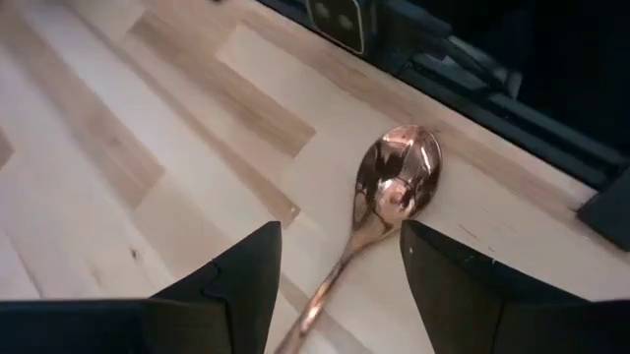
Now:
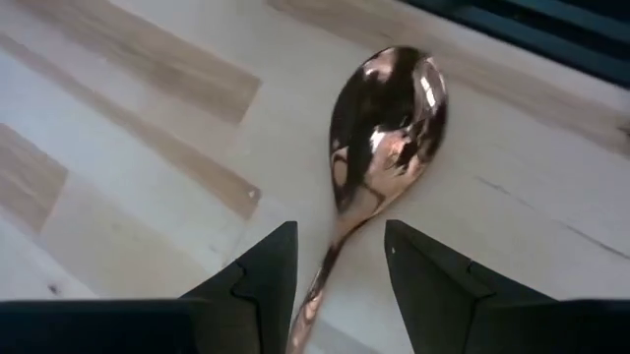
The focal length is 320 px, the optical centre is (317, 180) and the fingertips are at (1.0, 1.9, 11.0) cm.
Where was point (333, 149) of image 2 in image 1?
[356, 185]
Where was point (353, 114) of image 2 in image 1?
[374, 164]
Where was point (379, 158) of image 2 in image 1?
[387, 196]
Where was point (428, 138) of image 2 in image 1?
[423, 188]
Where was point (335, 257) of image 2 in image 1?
[346, 265]
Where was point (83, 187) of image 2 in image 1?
[172, 184]
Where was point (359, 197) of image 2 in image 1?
[370, 220]
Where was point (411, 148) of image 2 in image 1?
[411, 193]
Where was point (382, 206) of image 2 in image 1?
[387, 232]
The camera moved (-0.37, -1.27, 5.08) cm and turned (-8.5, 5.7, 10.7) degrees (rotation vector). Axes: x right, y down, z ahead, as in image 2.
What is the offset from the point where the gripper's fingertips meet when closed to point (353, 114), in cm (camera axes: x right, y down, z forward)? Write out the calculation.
Same point in image 1: (374, 164)
Lens distortion: small
With the camera's turn undone = (374, 164) rotated by (8.5, -5.7, -10.7) degrees = (334, 109)
Disparity in x = 334 - 353 = -19 px
Pixels from centre = 334 - 317 = 17 px
Depth = (focal length * move right - pixels from centre * move ahead) / disparity = (320 * (-0.37) - 17 * 5.08) / (-19) = (-118.4 - 86.36) / (-19) = -204.76 / (-19) = 10.8 cm
Right of the camera = (x - centre x) * depth / focal length = (353 - 317) * 10.8 / 320 = 1.2 cm
Down from the camera = (y - centre y) * depth / focal length = (114 - 180) * 10.8 / 320 = -2.2 cm
From the fingertips = (right, down, depth) - fingertips = (1.2, -2.2, 10.8) - (1.0, 1.9, 11.0) = (0.2, -4.1, -0.2) cm
Between the fingers? no
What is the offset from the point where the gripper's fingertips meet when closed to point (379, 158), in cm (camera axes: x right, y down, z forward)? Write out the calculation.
Same point in image 1: (387, 196)
Lens distortion: small
With the camera's turn undone = (387, 196) rotated by (8.5, -5.7, -10.7) degrees = (352, 139)
Disparity in x = 352 - 379 = -27 px
Pixels from centre = 352 - 317 = 35 px
Depth = (focal length * move right - pixels from centre * move ahead) / disparity = (320 * (-0.37) - 35 * 5.08) / (-27) = (-118.4 - 177.8) / (-27) = -296.2 / (-27) = 11.0 cm
Right of the camera = (x - centre x) * depth / focal length = (379 - 317) * 11.0 / 320 = 2.1 cm
Down from the camera = (y - centre y) * depth / focal length = (158 - 180) * 11.0 / 320 = -0.8 cm
From the fingertips = (right, down, depth) - fingertips = (2.1, -0.8, 11.0) - (1.0, 1.9, 11.0) = (1.1, -2.7, 0.0) cm
Between the fingers? no
